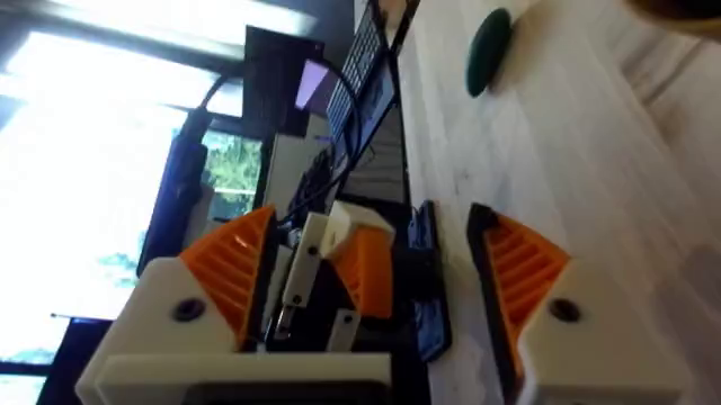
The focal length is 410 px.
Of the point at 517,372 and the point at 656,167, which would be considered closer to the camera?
the point at 517,372

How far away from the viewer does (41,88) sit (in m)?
3.10

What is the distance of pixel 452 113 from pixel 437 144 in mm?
51

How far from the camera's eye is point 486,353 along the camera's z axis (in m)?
0.38

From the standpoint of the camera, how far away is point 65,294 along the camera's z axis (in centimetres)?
285.0

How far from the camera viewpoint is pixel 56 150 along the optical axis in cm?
308.3

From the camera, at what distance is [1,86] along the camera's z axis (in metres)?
3.00

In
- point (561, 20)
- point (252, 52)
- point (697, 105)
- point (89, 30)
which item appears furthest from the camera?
point (89, 30)

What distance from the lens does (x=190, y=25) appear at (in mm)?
3148

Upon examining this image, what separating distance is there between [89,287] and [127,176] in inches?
34.52

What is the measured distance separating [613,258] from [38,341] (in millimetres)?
3285

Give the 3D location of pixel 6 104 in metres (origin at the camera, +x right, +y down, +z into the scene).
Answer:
(-2.611, -0.673, 2.991)

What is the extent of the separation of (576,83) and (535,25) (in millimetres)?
103

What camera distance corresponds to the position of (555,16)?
0.37 metres

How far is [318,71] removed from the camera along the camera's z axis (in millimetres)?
1837

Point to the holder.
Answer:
(321, 243)

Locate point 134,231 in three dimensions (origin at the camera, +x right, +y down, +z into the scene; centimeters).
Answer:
(-177.8, 26.9, 317.2)

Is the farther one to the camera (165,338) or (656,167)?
(656,167)
